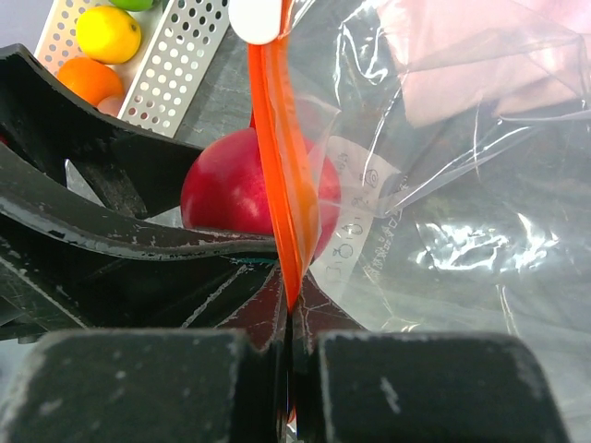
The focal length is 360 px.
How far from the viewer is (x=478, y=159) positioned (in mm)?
277

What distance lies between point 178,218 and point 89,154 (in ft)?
0.822

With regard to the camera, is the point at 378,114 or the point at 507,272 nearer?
the point at 507,272

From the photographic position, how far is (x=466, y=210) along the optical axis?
0.279m

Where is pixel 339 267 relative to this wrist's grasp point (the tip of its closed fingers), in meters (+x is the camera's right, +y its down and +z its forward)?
(0.042, 0.024, 0.181)

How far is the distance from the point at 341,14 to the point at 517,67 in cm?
16.8

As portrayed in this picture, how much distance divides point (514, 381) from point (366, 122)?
0.315 m

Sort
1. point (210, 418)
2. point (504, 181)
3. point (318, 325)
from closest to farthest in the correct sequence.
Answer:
point (210, 418) < point (318, 325) < point (504, 181)

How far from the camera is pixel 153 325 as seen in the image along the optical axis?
126 millimetres

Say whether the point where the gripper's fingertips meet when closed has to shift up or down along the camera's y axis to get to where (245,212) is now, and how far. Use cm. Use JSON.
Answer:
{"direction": "up", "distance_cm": 2.1}

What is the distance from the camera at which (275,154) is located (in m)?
0.107

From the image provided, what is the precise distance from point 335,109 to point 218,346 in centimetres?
33.5

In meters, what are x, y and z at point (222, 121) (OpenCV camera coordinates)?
(-0.083, -0.115, 0.408)

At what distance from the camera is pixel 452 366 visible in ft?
0.106

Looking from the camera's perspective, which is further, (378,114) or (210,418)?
(378,114)

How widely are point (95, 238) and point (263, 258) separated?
0.217 feet

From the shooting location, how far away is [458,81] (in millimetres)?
282

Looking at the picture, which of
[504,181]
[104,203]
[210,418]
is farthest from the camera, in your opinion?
[504,181]

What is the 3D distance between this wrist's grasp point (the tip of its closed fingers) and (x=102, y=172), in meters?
0.111

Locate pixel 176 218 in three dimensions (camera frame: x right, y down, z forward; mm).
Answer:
(-139, -5, 424)

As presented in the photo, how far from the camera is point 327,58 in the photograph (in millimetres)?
349

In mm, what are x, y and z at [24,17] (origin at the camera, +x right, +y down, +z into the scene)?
(-372, -283, 492)

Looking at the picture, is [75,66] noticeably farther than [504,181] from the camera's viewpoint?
Yes

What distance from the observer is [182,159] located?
198 mm

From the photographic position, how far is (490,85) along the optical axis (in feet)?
0.882

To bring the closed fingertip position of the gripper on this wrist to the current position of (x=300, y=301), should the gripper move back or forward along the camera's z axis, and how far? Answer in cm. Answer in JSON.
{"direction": "back", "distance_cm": 5.0}

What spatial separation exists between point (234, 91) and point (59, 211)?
0.349 m
